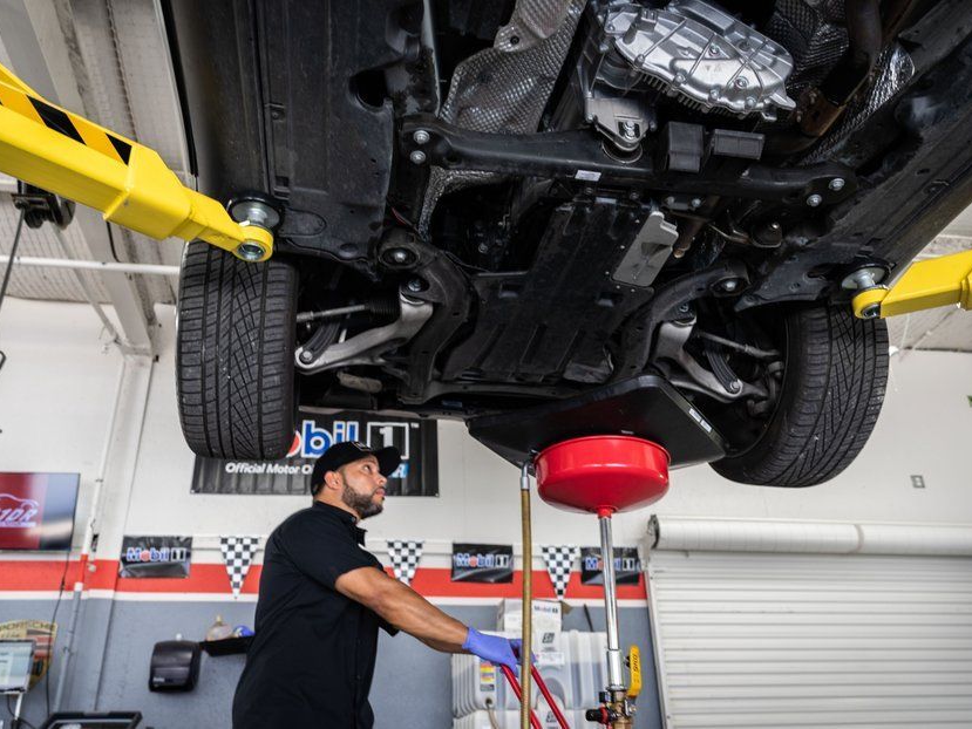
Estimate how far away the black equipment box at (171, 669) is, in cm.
387.7
